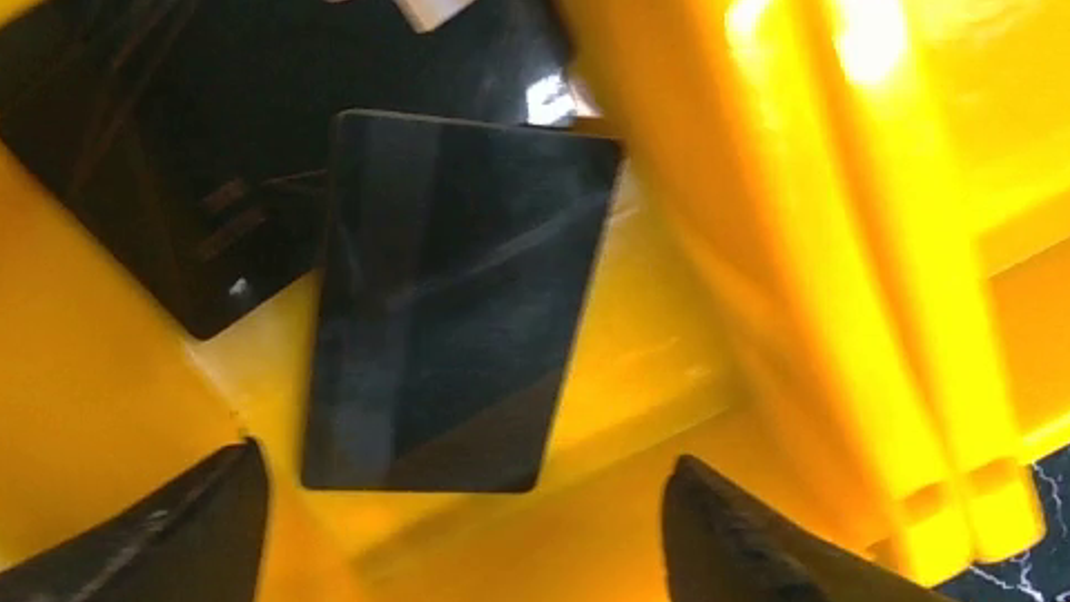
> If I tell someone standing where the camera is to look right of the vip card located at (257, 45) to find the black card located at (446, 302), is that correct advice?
yes
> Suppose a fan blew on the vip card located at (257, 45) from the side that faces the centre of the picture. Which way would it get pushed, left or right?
left
